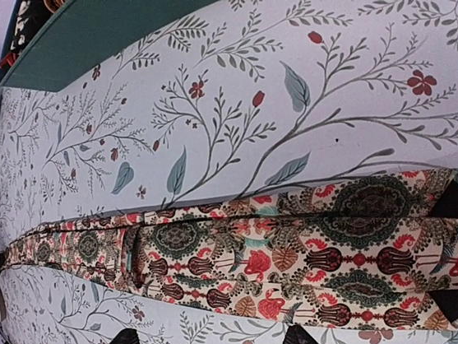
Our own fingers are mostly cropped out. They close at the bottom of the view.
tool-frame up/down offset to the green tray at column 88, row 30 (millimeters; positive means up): 127
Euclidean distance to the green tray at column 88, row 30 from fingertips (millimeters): 224
